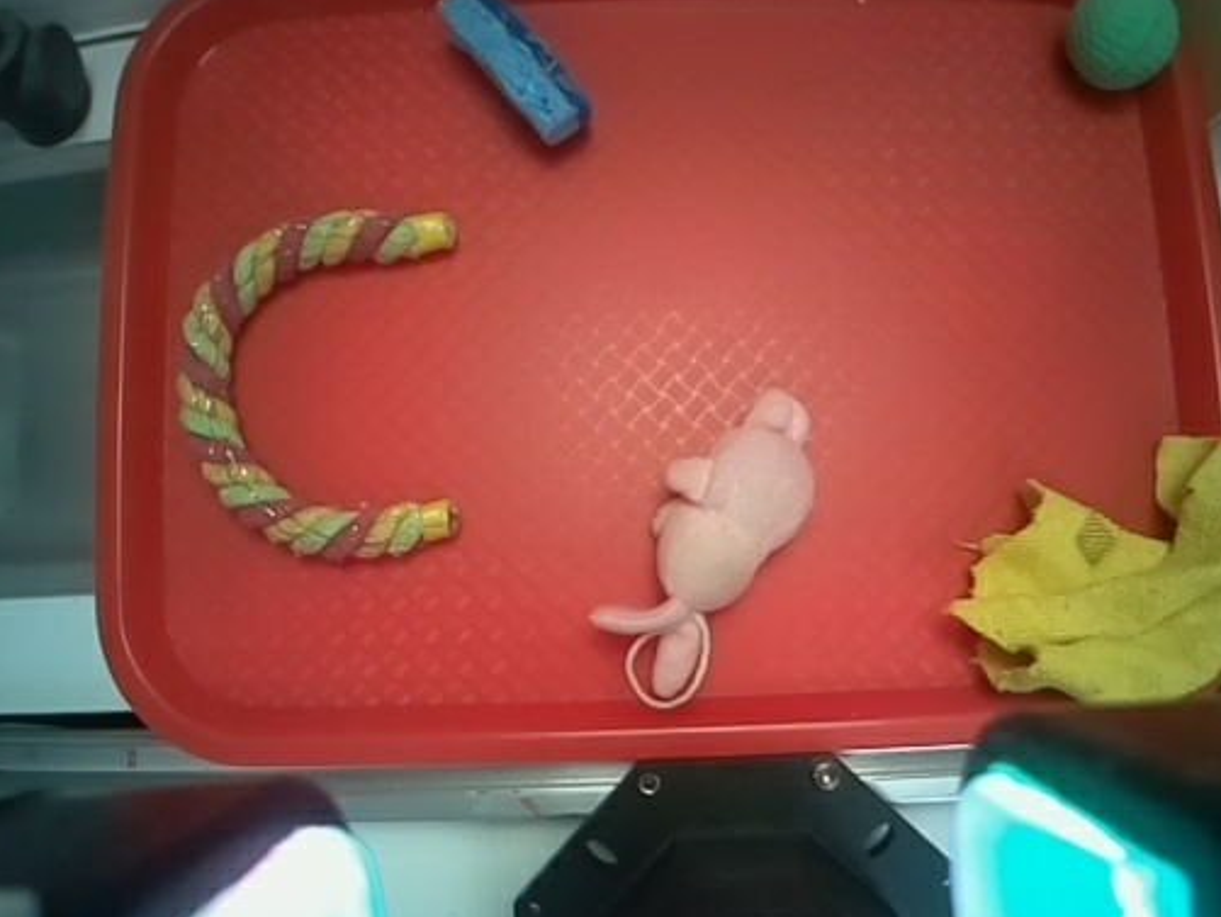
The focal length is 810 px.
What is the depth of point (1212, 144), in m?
0.30
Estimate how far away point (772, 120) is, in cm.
29.3
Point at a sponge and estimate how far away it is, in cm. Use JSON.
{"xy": [514, 59], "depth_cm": 26.4}
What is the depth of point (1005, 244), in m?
0.29
